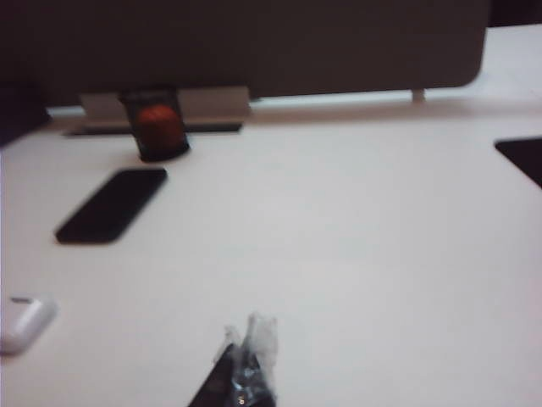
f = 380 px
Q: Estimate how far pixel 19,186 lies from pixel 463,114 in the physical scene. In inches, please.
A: approximately 28.3 inches
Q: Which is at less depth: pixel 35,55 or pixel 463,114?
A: pixel 463,114
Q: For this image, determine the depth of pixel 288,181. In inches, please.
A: approximately 20.1 inches
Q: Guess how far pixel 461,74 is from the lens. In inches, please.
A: approximately 27.1 inches
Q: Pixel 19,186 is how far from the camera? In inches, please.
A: approximately 23.3 inches
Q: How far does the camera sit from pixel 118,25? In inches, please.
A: approximately 29.2 inches
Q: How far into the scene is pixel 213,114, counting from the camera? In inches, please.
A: approximately 30.6 inches
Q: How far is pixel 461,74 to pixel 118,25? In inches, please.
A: approximately 25.3 inches
